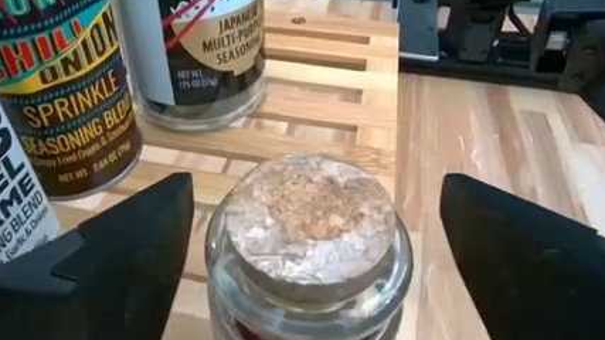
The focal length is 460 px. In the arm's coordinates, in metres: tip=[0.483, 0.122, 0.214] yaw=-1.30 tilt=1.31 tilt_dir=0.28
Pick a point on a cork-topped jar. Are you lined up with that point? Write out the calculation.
Cork-topped jar: pixel (306, 208)
Going straight down, the gripper lands at: (303, 297)
Error right in the picture: about -0.002 m
Error up in the picture: about -0.019 m (measured in the arm's xy plane; from this camera angle, the point appears above the landing spot)
Picture right, in the arm's axes = (cos(yaw), sin(yaw)) = (cos(-1.30), sin(-1.30)) = (0.267, -0.964)
Picture up, in the arm's axes = (-sin(yaw), cos(yaw)) = (0.964, 0.267)
Move = error right * picture right + error up * picture up = -0.002 * (0.267, -0.964) + (-0.019) * (0.964, 0.267) = (-0.019, -0.003) m
New position = tip + move = (0.483, 0.122) + (-0.019, -0.003) = (0.464, 0.119) m
Distance to move = sqrt((-0.019)^2 + (-0.003)^2) = 0.019 m
Lined up (within 0.02 m)? 0.019 < 0.02, so yes
